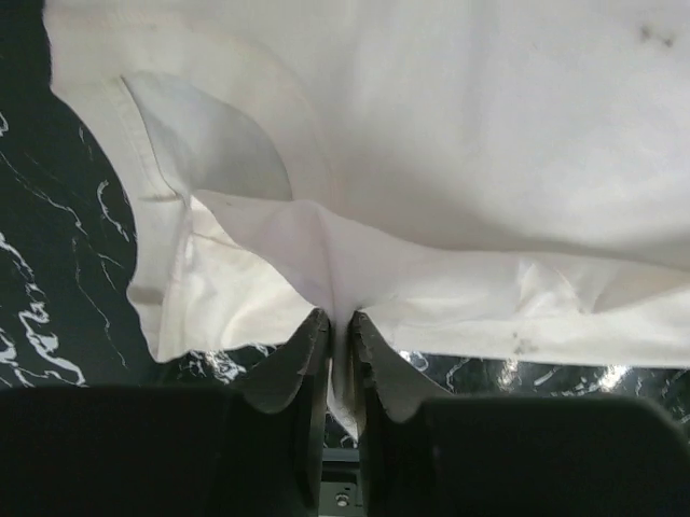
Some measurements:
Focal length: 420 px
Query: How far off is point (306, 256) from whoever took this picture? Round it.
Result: Roughly 7 inches.
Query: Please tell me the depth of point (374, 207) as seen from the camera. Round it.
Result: Roughly 9 inches.
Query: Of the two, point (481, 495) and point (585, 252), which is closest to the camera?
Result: Point (481, 495).
